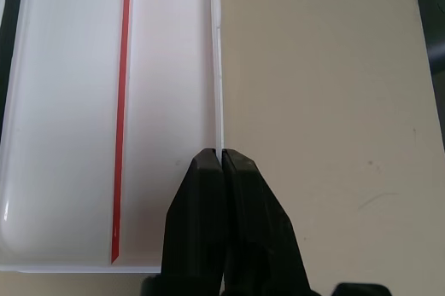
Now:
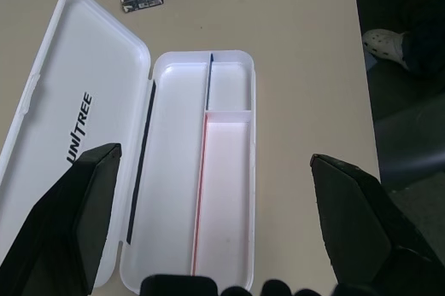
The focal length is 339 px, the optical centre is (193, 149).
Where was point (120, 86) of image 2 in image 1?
out of view
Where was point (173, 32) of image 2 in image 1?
out of view
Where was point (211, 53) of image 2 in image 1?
out of view
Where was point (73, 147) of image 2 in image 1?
out of view
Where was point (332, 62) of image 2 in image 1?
out of view
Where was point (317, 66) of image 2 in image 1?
out of view
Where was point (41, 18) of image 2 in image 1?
out of view
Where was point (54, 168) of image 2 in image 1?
out of view
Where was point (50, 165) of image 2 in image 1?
out of view
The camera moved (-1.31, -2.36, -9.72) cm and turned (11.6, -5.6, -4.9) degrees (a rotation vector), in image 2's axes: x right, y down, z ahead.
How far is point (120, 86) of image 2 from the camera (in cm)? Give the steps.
In image 1: out of view, so can't triangulate
Estimated depth ≈ 26.6 cm
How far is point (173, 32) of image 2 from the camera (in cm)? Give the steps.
In image 1: out of view, so can't triangulate
Estimated depth ≈ 32.7 cm
